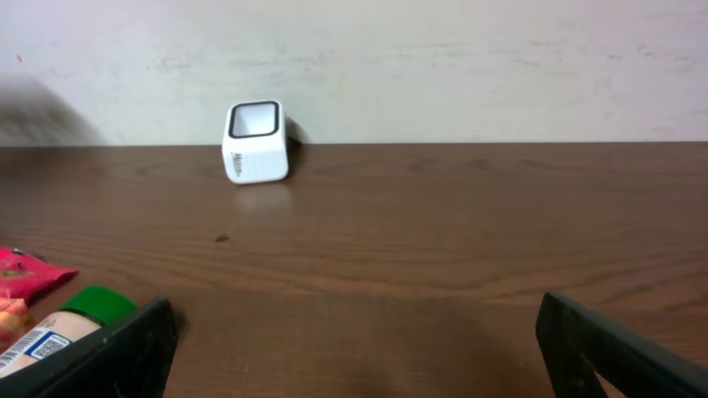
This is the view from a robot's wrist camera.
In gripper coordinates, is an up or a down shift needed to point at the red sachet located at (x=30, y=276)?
down

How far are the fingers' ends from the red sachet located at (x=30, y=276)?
40.5 cm

